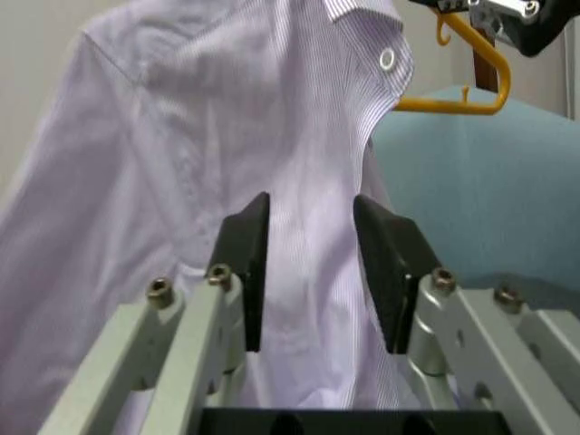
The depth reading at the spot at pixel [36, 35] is 55.2 centimetres.
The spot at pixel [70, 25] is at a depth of 56.5 centimetres.
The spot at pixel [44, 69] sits 56.4 centimetres from the camera.
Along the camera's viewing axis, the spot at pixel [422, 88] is 81.3 centimetres out.
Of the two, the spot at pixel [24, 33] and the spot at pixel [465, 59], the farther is the spot at pixel [465, 59].
